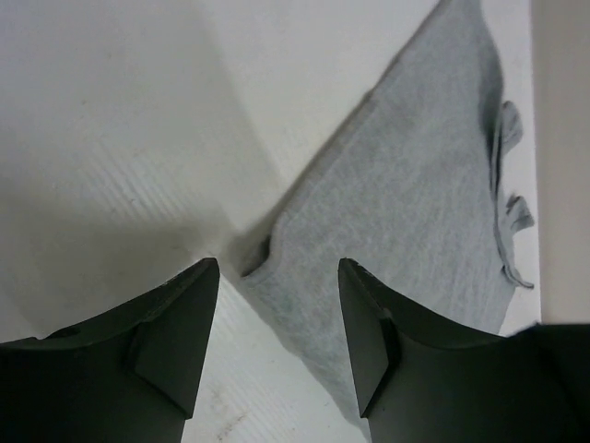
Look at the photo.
**Question:** The spot at pixel column 508, row 182 farther than the spot at pixel column 258, row 370 by?
**Answer:** 25.6 centimetres

**Question:** Tell me the distance from the camera to the spot at pixel column 507, row 138.
**Answer:** 41.0 centimetres

**Question:** Looking at this photo, what's the depth of the spot at pixel column 114, row 332?
**Answer:** 7.3 centimetres

**Question:** From the camera's point of view, is the spot at pixel column 518, row 284 or the spot at pixel column 92, row 203 farther away?
**Answer:** The spot at pixel column 518, row 284

**Question:** How far from the camera would you say the spot at pixel column 102, row 196 is?
**Answer:** 13.1 centimetres

